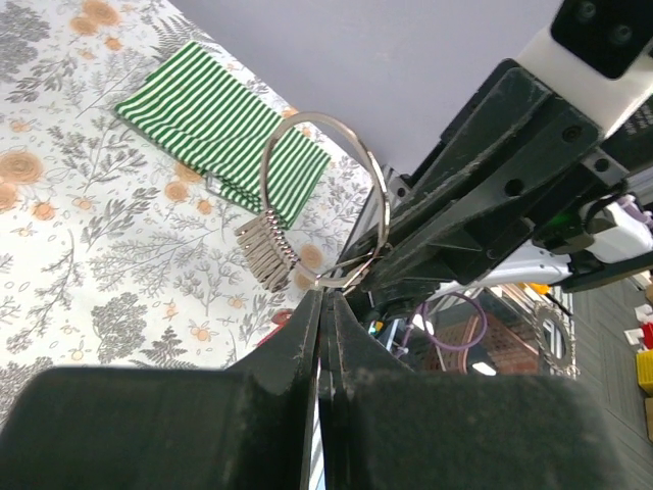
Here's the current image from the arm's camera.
camera depth of the spot at pixel x=312, y=167: 25in
3D distance between the spot at pixel x=490, y=216 and the spot at pixel x=580, y=144: 2in
camera-to-spot at pixel x=490, y=216 distance: 8in
the spot at pixel x=425, y=238 camera depth: 7in
